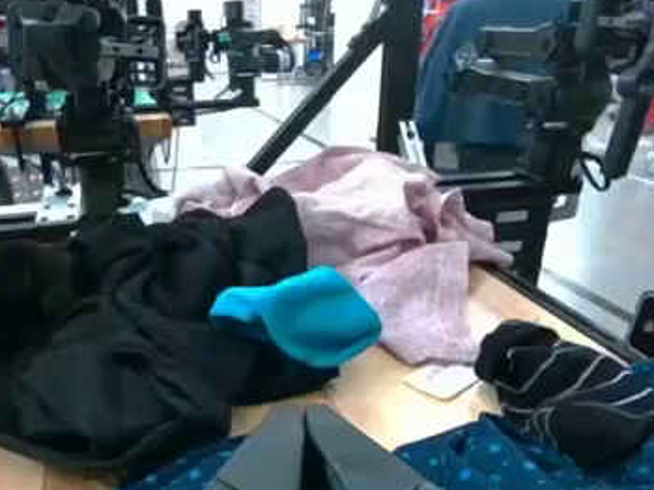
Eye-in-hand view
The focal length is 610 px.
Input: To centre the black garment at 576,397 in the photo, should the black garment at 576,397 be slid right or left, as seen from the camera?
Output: Left.
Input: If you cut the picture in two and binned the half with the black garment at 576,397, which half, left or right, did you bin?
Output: Right.
